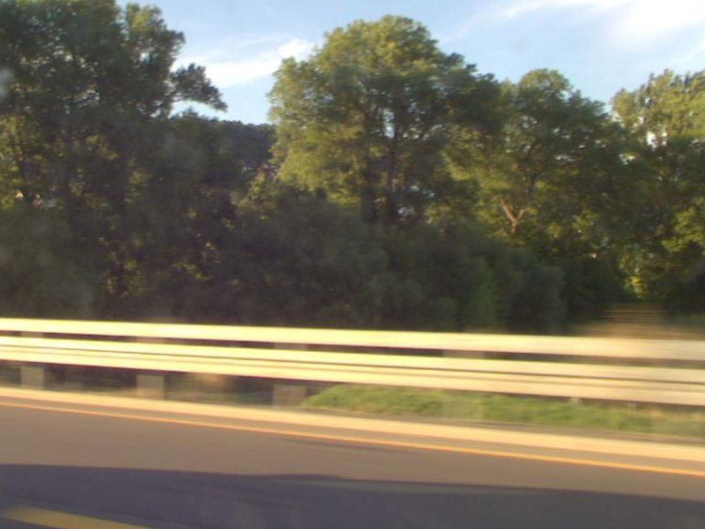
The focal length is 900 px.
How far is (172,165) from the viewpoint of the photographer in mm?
66149

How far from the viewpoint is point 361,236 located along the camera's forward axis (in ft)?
236

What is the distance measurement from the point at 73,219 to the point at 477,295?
3474 cm

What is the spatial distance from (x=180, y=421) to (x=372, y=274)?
203 feet

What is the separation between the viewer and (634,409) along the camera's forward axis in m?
8.65

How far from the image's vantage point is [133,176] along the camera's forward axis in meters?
68.8

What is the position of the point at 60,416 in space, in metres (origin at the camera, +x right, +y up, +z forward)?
(-3.27, -1.64, 9.65)

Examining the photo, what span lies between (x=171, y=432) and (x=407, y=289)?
66963 millimetres

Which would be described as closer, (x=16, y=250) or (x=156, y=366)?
(x=156, y=366)

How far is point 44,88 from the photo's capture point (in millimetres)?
67354

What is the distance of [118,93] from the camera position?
6647cm

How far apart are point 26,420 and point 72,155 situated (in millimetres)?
56954

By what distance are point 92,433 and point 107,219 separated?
61.4 metres

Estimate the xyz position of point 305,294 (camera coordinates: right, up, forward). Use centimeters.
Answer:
(-380, -219, 6880)

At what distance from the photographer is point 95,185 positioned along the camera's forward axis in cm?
6983

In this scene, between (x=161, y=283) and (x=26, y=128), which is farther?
(x=161, y=283)

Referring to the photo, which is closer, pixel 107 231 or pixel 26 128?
pixel 26 128

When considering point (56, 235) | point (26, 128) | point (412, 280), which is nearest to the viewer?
point (56, 235)

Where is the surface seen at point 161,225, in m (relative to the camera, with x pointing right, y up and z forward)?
(-14.69, 2.87, 67.20)

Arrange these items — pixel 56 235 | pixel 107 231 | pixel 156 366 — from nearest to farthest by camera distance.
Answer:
pixel 156 366
pixel 56 235
pixel 107 231

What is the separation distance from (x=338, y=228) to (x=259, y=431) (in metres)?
61.8

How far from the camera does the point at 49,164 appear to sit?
244 feet

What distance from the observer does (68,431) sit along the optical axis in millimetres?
8563
